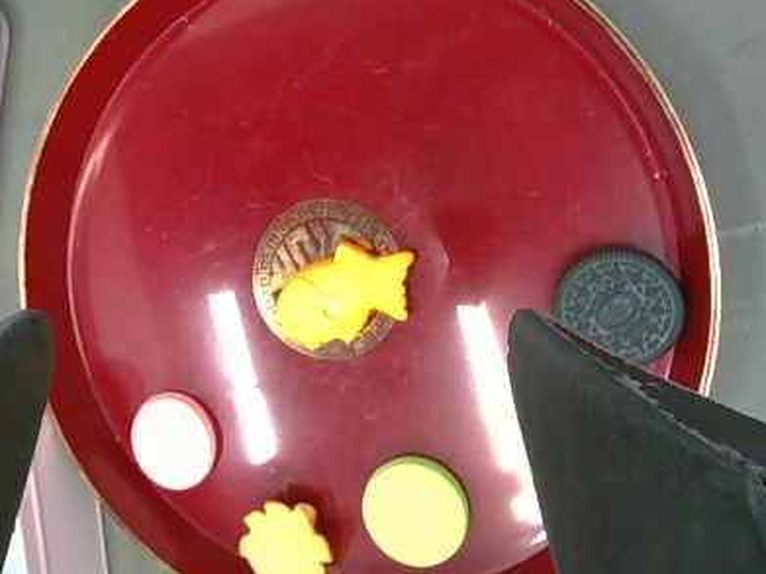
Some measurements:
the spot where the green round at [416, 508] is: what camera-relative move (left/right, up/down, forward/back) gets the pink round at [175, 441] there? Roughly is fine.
Right 0.11 metres, down 0.01 metres and back 0.05 metres
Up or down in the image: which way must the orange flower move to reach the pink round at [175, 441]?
Up
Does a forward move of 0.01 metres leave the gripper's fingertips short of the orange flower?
Yes
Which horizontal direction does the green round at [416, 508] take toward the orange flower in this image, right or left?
Left
